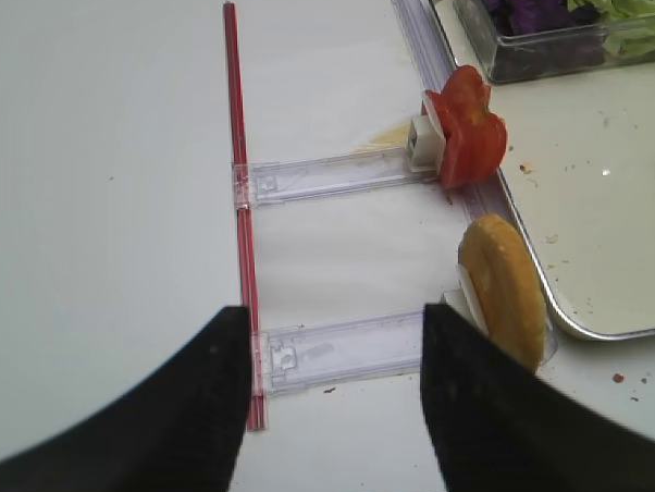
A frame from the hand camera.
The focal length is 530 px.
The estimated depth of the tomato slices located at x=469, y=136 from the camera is 354 mm.
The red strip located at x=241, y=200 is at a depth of 399 mm.
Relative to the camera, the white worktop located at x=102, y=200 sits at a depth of 405 mm.
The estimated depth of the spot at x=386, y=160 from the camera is 410 mm.
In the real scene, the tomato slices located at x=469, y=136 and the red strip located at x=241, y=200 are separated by 171 mm, point to point.
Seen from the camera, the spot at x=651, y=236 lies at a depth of 364 mm.
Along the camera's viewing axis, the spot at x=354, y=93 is 449 mm out.
